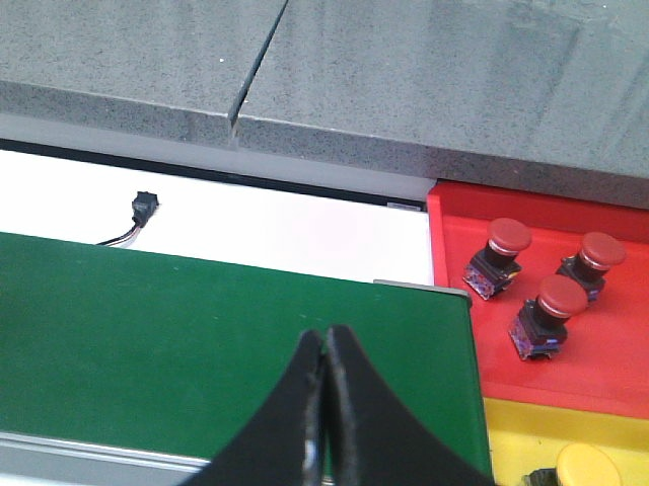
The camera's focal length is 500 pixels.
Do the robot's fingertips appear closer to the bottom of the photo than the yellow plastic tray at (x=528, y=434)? No.
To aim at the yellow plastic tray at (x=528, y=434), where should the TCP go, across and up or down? Slide 6.1 inches to the right and 8.3 inches down.
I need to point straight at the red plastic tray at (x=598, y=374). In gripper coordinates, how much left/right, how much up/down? The in-plane displacement from the gripper axis to the red plastic tray at (x=598, y=374) amounts to 9.1 inches to the right and 7.7 inches down.
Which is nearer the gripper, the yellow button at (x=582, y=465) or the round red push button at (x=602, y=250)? The yellow button, it's closer.
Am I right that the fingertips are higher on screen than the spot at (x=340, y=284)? No.
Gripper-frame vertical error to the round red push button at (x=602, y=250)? The up/down offset of the round red push button at (x=602, y=250) from the tool axis, in gripper coordinates, is 3.8 inches down.
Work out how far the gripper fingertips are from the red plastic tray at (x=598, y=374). Around 15.8 inches to the red plastic tray at (x=598, y=374).
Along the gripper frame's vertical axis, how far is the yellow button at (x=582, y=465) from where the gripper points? For the arm to point straight at the yellow button at (x=582, y=465), its up/down shift in the tool frame is 6.4 inches down.
